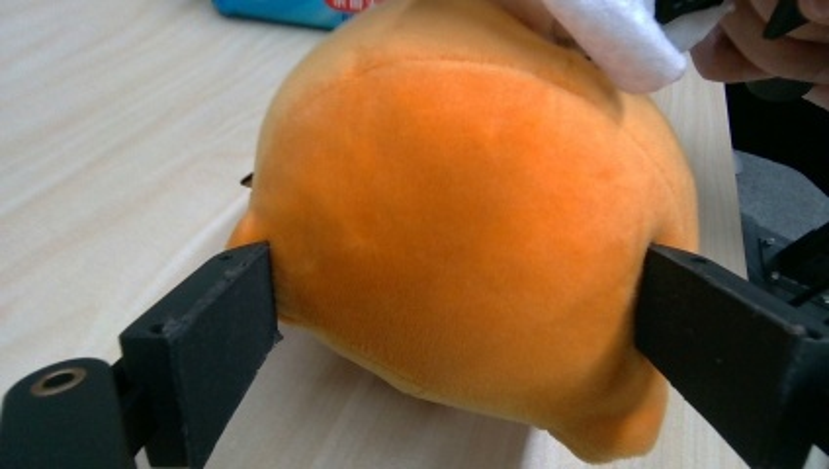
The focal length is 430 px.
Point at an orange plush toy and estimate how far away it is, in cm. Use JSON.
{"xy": [474, 184], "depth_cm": 7.4}
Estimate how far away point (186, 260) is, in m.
0.158
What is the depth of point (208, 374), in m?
0.066
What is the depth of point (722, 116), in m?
0.308
